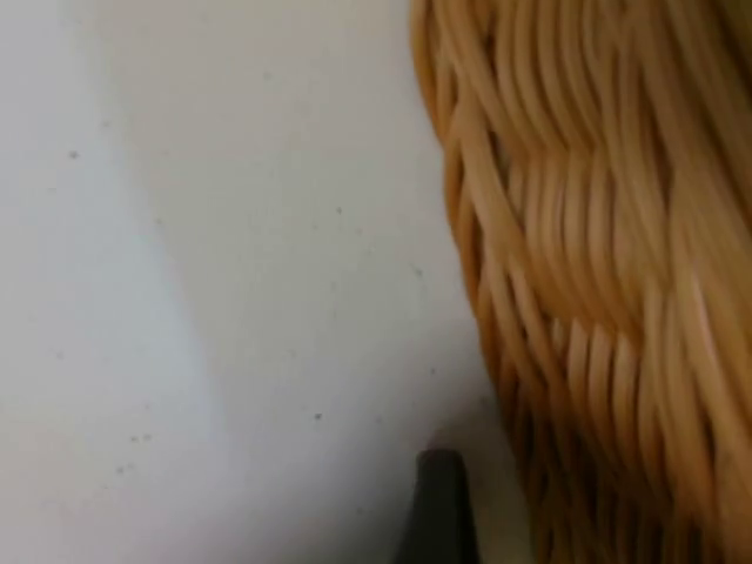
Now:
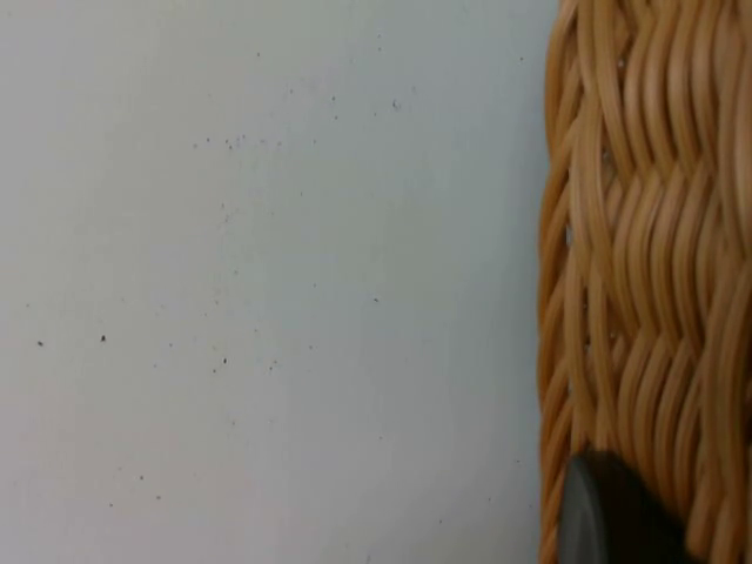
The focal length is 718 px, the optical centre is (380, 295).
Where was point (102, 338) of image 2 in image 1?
out of view
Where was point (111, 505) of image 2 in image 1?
out of view
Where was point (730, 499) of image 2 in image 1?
on the gripper
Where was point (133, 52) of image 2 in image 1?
out of view
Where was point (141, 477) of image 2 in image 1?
out of view
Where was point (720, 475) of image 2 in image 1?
on the gripper
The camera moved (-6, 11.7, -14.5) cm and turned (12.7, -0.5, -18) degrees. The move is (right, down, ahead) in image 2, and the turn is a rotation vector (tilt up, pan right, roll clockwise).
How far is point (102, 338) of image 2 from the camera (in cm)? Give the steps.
In image 1: out of view, so can't triangulate
Depth ~ 18.5 cm
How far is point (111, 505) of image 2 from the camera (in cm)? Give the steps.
In image 1: out of view, so can't triangulate
Depth ~ 18.6 cm
